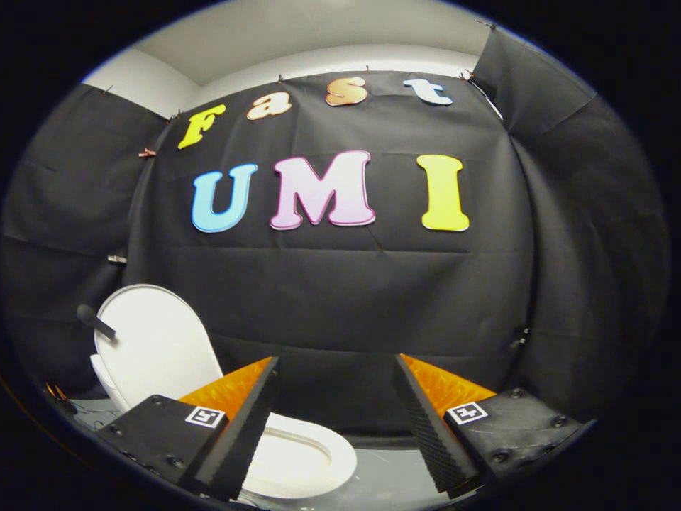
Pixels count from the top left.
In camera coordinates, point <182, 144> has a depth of 97 centimeters.
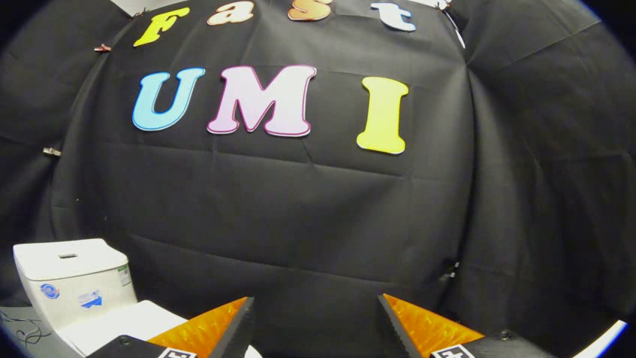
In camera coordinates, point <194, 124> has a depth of 78 centimeters.
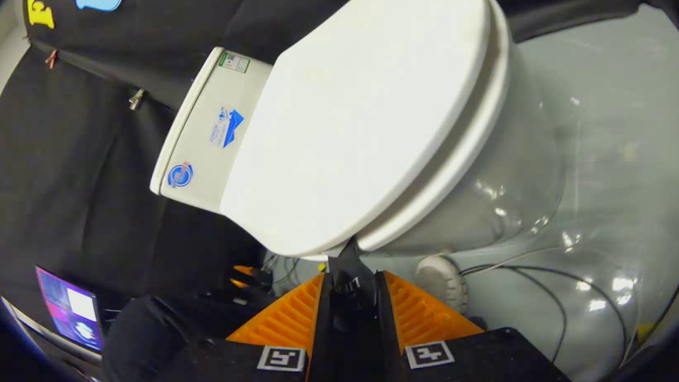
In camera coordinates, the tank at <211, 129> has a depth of 50 centimeters.
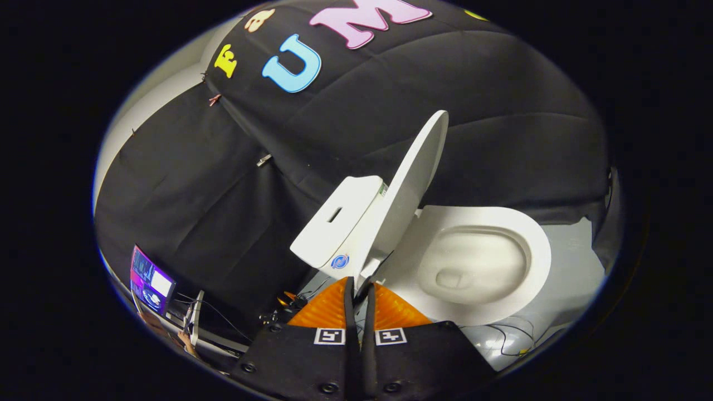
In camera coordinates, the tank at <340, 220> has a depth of 53 centimeters.
